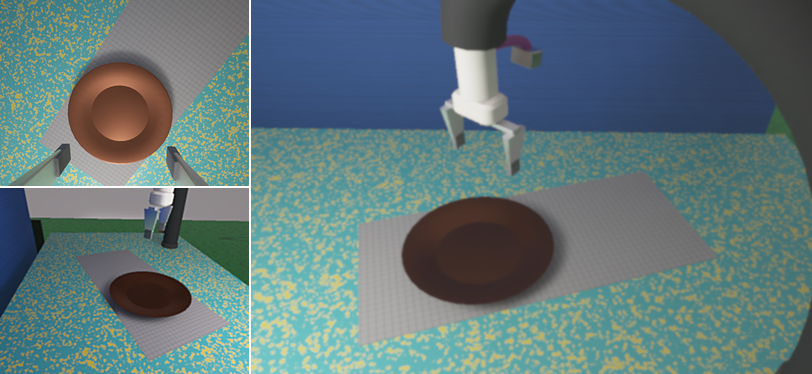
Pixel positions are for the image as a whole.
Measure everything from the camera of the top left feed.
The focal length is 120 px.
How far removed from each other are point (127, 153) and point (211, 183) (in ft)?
0.799

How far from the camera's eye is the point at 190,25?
28.6 centimetres

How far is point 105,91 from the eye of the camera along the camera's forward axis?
1.021 feet

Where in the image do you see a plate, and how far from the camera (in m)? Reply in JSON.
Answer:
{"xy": [120, 113], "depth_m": 0.316}

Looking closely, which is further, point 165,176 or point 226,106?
point 165,176

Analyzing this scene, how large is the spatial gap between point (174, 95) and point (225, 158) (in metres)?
0.215

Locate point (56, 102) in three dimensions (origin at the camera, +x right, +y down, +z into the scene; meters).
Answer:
(-0.178, 0.026, 0.327)

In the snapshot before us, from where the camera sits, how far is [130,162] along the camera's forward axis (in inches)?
12.31

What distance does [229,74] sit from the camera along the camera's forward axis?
0.969 ft

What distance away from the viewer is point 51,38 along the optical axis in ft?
1.011

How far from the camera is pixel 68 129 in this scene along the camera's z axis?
0.333 meters

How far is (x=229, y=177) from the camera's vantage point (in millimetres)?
326

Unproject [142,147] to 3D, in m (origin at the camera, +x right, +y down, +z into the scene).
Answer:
(0.046, 0.138, 0.313)

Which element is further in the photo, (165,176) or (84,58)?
(165,176)

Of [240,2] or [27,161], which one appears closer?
[240,2]

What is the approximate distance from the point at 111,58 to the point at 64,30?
133mm

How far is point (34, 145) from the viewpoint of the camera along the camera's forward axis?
0.346 meters

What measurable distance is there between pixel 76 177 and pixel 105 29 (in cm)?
40.6
